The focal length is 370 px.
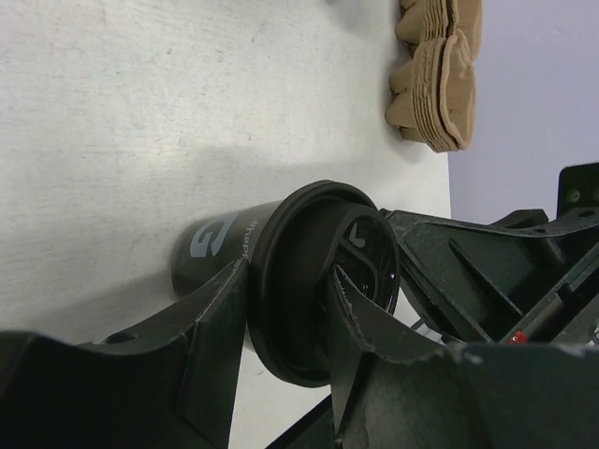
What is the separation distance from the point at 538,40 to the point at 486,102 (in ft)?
0.324

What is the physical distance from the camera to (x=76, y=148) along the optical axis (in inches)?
6.77

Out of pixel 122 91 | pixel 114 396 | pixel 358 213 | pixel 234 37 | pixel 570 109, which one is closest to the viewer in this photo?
pixel 114 396

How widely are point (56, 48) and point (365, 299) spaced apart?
17.6 centimetres

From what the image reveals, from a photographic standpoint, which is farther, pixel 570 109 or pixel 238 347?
pixel 570 109

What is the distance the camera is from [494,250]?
7.40 inches

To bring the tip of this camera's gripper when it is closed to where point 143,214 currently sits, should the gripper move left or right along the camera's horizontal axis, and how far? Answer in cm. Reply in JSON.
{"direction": "left", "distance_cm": 7.8}

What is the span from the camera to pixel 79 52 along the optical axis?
172 mm

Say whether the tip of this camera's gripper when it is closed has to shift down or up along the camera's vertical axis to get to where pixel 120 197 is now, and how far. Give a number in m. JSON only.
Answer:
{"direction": "up", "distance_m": 0.033}

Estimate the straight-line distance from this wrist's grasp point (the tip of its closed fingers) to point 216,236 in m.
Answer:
0.052

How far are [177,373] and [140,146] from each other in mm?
161

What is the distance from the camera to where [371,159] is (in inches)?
15.01

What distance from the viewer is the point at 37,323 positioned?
161 millimetres

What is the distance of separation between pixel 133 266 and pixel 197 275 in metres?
0.036

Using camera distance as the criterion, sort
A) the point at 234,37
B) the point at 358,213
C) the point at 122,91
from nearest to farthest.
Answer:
the point at 358,213 → the point at 122,91 → the point at 234,37

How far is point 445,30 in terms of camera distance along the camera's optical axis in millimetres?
376

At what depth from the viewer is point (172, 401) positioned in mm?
64

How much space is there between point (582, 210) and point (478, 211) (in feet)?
1.385

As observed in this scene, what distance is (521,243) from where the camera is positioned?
7.47 inches

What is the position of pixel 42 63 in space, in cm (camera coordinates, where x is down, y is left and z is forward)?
(-7.3, 11.3, 16.1)

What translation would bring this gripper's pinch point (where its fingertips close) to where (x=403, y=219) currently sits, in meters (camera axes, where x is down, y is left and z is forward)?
(-0.022, -0.057, 0.032)

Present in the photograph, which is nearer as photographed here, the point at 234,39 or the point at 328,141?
the point at 234,39

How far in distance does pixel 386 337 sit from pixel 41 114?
6.81 inches

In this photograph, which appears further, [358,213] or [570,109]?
[570,109]

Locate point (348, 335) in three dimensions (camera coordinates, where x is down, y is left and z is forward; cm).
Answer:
(2.3, -1.1, 7.9)

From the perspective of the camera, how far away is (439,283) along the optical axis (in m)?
0.182

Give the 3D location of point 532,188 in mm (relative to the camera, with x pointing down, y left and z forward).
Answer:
(-60, -350, 544)
